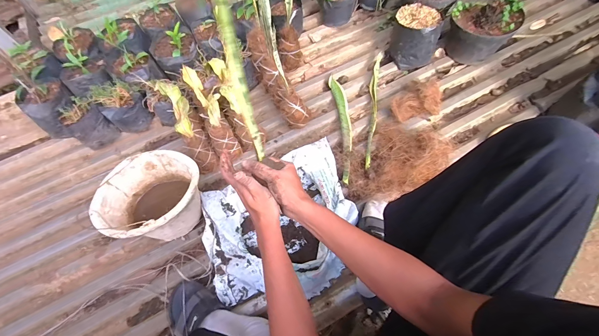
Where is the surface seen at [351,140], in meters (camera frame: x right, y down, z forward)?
(0.166, -0.089, 0.863)

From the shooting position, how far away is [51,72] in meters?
0.873

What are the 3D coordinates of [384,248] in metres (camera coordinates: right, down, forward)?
(0.129, 0.122, 0.411)

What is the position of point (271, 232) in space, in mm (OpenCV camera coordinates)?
(-47, 106, 449)

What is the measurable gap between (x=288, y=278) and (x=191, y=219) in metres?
0.419

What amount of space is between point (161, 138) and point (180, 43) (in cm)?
33.9

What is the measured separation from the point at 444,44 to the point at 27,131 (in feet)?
5.120

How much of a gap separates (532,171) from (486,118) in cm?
66.4

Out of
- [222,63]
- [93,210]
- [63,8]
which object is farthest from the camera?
[63,8]

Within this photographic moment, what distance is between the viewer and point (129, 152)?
919 mm

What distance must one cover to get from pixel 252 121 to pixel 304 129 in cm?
46.4

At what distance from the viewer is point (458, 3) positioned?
908mm

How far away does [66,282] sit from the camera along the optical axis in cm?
74.0

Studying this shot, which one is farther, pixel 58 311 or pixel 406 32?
pixel 406 32

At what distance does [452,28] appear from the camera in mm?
921

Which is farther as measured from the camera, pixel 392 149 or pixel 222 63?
pixel 222 63

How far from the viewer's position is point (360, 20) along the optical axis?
110.2cm

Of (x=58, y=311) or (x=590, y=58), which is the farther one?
(x=590, y=58)

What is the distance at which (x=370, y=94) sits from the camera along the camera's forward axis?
95.7cm

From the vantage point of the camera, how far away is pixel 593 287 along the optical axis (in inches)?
25.56

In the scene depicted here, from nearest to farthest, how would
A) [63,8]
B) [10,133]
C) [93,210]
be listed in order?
[93,210] < [10,133] < [63,8]

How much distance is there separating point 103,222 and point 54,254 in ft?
0.954

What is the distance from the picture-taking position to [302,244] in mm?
730
